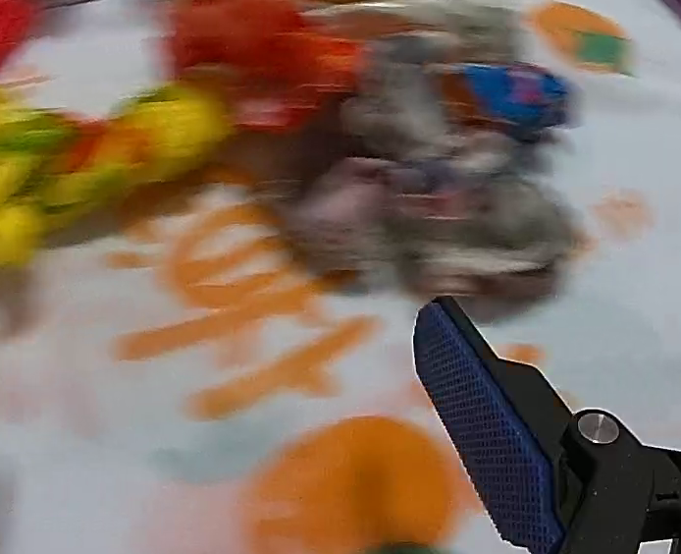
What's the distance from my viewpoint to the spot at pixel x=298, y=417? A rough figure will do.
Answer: 164 mm
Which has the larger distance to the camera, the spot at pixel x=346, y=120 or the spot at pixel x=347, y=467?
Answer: the spot at pixel x=346, y=120
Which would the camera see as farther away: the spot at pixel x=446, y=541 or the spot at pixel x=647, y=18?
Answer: the spot at pixel x=647, y=18
